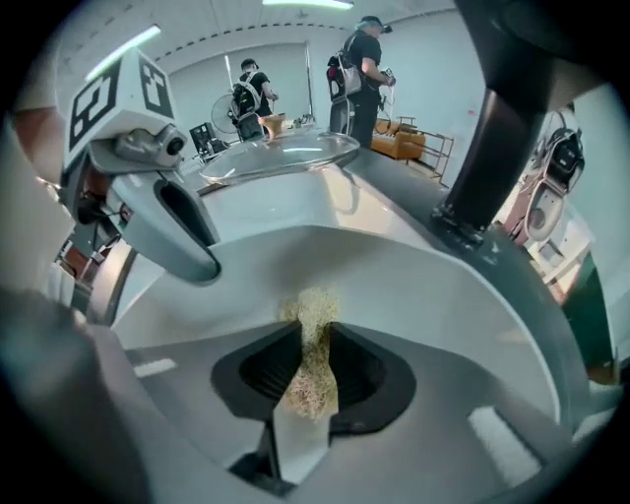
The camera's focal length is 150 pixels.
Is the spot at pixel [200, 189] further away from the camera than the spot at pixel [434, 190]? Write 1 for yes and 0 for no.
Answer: 1
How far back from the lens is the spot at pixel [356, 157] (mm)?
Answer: 212 mm
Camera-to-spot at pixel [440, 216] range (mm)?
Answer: 103 mm
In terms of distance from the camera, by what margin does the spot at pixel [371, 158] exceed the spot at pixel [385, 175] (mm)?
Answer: 41 mm
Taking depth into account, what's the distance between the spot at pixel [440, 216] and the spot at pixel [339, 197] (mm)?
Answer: 130 mm
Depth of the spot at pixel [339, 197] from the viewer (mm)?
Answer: 200 mm
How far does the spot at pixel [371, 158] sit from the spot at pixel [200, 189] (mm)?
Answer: 279 mm
